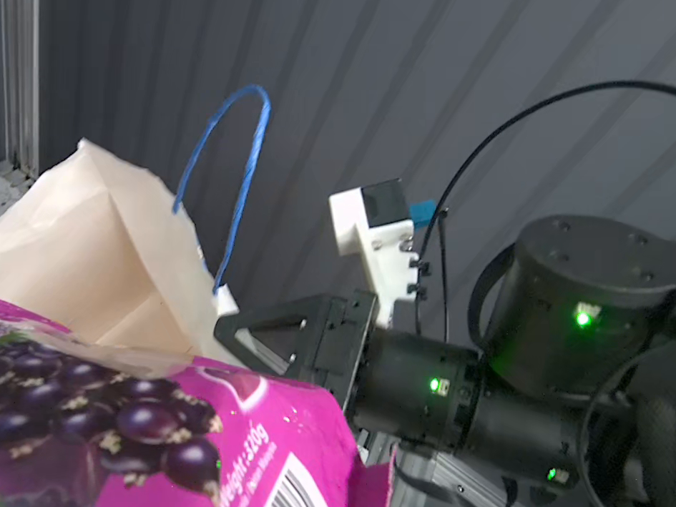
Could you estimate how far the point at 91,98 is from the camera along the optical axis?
26.49 inches

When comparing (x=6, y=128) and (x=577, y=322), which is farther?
(x=6, y=128)

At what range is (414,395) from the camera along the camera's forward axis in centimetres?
26.6

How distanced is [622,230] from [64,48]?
27.71 inches

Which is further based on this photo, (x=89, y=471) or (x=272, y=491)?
(x=272, y=491)

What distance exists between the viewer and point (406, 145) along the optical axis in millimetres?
564

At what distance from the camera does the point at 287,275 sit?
69.3 cm

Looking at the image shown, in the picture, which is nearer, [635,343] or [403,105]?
[635,343]

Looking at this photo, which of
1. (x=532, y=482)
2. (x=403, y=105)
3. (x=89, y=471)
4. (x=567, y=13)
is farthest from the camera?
(x=403, y=105)

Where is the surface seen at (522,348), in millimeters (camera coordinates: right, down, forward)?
(76, 41, 236)

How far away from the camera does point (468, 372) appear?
0.272m

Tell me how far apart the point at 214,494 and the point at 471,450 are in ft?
0.667

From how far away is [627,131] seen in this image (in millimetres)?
506

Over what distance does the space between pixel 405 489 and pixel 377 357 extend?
0.466 meters

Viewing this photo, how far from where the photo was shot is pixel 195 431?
9.7 cm

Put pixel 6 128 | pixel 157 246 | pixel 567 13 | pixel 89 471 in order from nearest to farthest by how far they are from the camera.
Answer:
1. pixel 89 471
2. pixel 157 246
3. pixel 567 13
4. pixel 6 128

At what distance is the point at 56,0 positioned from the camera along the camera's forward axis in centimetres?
62.1

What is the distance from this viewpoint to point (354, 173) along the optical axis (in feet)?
1.951

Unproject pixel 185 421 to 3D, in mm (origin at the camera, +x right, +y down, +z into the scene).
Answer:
(-33, 34, 97)

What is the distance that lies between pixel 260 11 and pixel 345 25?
0.095 meters

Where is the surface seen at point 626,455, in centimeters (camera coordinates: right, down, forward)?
(12.1, 8.5, 24.4)

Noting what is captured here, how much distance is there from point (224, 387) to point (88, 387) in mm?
33

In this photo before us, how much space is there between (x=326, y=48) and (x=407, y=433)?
0.401 m
